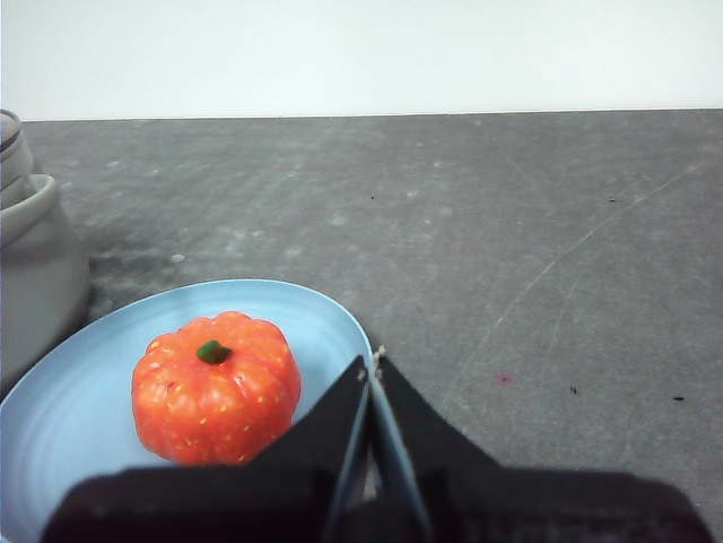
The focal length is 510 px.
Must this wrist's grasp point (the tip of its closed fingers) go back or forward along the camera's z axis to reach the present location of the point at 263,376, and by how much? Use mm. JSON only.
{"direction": "forward", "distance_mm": 103}

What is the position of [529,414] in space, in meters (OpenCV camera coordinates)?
(0.084, 0.077, 0.272)

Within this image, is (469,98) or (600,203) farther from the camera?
(469,98)

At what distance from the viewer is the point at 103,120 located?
0.853 m

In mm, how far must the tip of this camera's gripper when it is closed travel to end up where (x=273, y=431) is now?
125

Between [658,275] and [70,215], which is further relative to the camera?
[70,215]

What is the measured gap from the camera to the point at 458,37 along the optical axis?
0.679m

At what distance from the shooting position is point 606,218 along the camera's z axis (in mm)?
439

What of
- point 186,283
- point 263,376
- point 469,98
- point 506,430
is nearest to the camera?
point 263,376

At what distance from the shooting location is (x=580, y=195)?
0.481 m

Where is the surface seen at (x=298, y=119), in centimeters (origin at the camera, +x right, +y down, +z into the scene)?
(-11.0, -23.0, 77.8)

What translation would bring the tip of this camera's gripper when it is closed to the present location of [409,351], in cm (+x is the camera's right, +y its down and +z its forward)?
(2.5, 2.5, 18.7)

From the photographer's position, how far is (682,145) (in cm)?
56.4

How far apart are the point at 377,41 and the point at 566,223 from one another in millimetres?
412

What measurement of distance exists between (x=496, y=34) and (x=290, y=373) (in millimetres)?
585

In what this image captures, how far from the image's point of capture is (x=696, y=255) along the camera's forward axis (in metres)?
0.382

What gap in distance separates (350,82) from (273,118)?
0.442ft

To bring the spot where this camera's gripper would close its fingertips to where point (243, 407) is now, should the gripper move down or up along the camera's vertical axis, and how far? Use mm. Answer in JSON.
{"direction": "down", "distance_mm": 36}

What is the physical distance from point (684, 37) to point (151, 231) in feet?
2.157

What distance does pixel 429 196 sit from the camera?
0.510 meters

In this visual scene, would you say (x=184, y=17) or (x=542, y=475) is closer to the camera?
(x=542, y=475)

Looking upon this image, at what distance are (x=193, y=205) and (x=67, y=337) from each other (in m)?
0.233

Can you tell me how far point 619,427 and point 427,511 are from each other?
23.1cm

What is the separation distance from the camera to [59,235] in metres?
0.303

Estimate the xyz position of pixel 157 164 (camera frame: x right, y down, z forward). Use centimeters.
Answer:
(-27.0, -13.3, 64.7)

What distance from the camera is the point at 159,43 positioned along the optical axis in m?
0.768

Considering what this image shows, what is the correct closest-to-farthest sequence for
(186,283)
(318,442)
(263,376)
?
(318,442), (263,376), (186,283)
